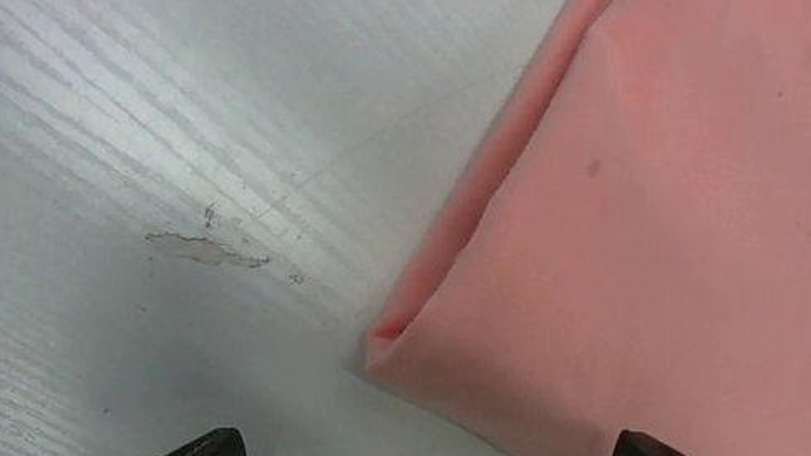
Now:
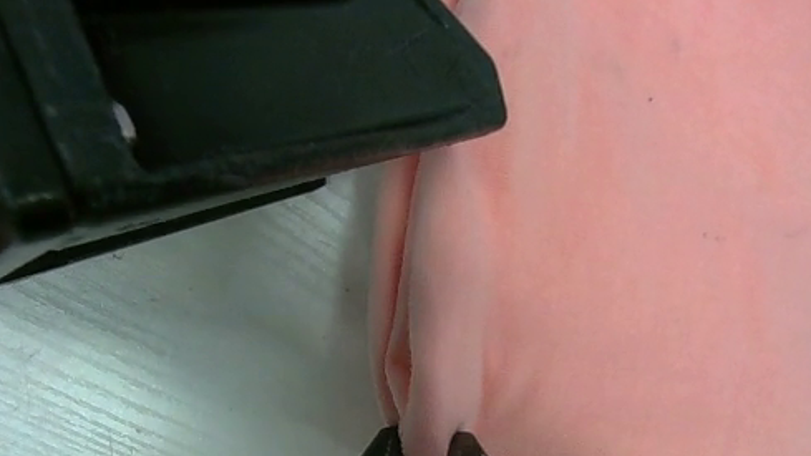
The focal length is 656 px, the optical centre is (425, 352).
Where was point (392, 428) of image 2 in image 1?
on the gripper
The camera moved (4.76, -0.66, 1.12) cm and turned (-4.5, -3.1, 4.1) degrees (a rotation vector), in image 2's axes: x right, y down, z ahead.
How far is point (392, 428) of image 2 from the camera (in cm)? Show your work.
Same point in image 1: it moves with the camera, so can't triangulate
Depth ≈ 14.4 cm
